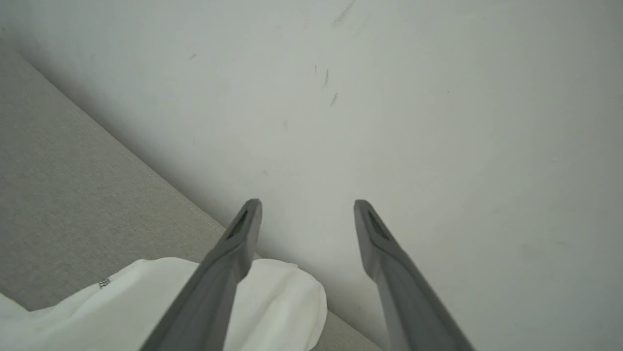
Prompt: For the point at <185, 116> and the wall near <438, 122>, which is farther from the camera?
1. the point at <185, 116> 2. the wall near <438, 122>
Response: 1

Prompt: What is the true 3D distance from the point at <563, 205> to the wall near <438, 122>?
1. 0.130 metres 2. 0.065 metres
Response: 1

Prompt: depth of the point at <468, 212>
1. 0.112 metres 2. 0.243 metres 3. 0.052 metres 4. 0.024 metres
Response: 2

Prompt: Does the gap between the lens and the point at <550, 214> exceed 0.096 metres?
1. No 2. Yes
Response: 2

